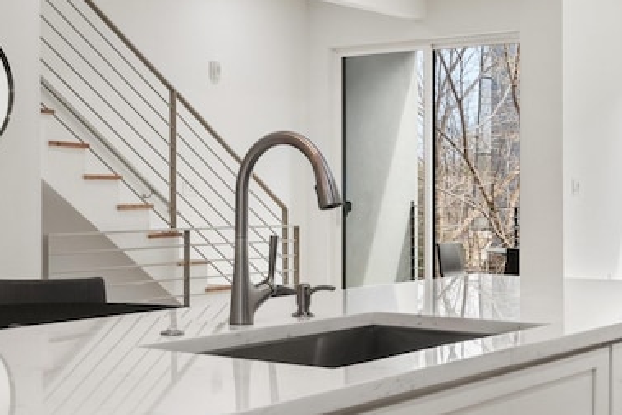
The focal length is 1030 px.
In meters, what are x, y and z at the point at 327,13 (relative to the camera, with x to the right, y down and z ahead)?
(0.13, -1.59, 8.44)

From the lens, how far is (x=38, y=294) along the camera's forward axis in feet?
11.6

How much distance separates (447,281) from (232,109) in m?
4.75

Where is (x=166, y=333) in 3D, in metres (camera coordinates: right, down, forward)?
(-0.27, 0.23, 1.90)

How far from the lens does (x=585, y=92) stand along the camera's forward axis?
758 cm

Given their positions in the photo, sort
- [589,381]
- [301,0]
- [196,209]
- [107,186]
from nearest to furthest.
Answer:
1. [589,381]
2. [107,186]
3. [196,209]
4. [301,0]

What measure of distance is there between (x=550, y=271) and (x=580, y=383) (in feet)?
17.9

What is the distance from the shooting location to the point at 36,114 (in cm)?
493

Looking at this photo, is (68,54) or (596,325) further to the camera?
(68,54)

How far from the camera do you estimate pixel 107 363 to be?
1.57 metres

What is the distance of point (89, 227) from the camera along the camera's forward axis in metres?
6.38

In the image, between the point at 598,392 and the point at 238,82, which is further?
the point at 238,82

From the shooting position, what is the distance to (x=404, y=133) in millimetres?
8301

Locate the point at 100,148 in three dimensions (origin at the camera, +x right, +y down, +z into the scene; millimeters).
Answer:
(-1364, -383, 6648)

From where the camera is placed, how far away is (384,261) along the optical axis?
8318 mm

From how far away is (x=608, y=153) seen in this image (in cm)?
789

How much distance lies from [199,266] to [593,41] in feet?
11.1

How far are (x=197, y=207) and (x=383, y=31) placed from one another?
216 cm

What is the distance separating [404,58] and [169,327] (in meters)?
6.55

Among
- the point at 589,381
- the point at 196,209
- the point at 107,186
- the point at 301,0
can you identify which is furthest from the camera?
the point at 301,0

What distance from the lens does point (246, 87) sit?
7899 millimetres

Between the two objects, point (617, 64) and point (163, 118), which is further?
point (617, 64)

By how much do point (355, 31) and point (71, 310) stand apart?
5427 mm
